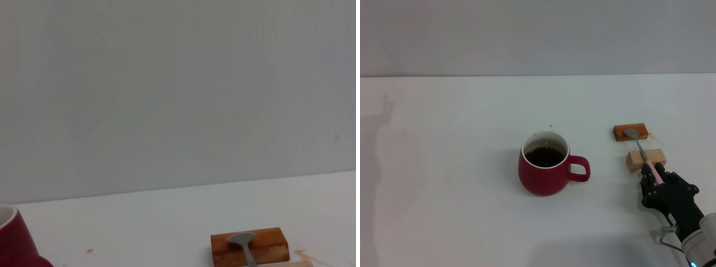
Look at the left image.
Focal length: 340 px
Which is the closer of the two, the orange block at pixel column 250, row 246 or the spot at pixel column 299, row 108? the orange block at pixel column 250, row 246
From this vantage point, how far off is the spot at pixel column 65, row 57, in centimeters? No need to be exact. That's 43 cm.
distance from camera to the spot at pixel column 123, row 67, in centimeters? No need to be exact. Somewhere near 43 cm.
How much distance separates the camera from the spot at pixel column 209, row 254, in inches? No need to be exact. Roughly 12 in.
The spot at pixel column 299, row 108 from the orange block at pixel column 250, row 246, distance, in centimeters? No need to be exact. Roughly 23 cm in a straight line.
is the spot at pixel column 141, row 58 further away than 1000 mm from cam No.
